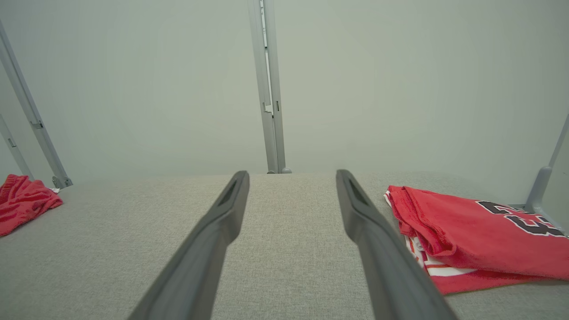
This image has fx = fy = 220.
Query: In this photo, does pixel (238, 256) lie less than 50 centimetres from the point the shot was taken from? Yes or no?
Result: yes
Query: What distance separates pixel (326, 275) from the camera? A rough figure will do. Say it as you would aloud.
Result: twenty-six centimetres
Query: For this image, determine the depth of pixel (517, 255). A rough figure will do. Say it as you would aloud.
Result: twenty-three centimetres
Query: How much extra distance from the camera does pixel (173, 122) have compared with pixel (108, 193)? A rough figure will do. Say it as you would aloud.
Result: thirty-four centimetres
Query: Estimate depth: pixel (458, 35). A rough figure will do. Say it as you would aloud.
Result: sixty-four centimetres
